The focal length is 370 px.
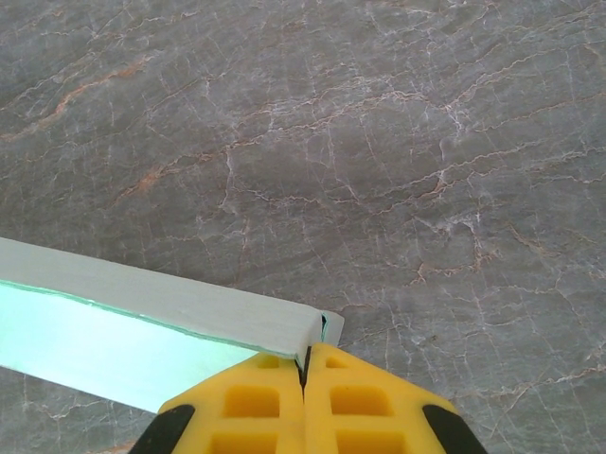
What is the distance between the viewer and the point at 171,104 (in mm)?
274

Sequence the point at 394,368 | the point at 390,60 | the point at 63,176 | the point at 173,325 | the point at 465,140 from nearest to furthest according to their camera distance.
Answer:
the point at 173,325, the point at 394,368, the point at 465,140, the point at 390,60, the point at 63,176

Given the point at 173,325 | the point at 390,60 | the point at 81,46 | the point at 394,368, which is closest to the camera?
the point at 173,325

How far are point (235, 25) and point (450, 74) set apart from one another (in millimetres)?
163

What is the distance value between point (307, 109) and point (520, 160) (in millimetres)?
135

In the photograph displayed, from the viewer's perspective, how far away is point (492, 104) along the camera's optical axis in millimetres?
224

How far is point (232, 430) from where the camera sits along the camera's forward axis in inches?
2.23

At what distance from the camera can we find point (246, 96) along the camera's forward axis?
262 mm

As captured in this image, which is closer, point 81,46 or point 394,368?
point 394,368

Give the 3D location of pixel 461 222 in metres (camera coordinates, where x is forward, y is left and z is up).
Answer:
(0.210, -0.088, 0.001)

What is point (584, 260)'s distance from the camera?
0.193m

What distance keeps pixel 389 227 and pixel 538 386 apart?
0.109 metres

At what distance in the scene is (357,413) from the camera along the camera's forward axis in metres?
0.071

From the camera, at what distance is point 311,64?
0.258 metres

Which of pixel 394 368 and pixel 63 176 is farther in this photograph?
pixel 63 176

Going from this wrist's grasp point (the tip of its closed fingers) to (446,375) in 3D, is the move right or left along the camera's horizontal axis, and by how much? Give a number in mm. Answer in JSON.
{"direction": "right", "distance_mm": 73}

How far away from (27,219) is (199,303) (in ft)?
0.849

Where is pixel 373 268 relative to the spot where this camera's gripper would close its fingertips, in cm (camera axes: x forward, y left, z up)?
(12.1, -3.8, 1.0)

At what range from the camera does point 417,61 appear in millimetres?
241

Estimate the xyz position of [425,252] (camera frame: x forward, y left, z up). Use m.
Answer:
(0.210, -0.068, -0.016)

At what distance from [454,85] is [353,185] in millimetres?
90

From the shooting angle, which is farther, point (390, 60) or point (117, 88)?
point (117, 88)

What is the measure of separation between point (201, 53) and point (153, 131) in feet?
0.232

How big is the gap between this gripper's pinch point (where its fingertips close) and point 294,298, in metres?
0.127

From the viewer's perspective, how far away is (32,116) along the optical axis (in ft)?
0.987

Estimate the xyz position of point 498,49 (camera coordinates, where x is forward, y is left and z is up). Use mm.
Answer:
(232, -121, 110)

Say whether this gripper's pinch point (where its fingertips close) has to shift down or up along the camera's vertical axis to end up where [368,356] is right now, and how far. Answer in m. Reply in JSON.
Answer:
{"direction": "down", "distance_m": 0.037}
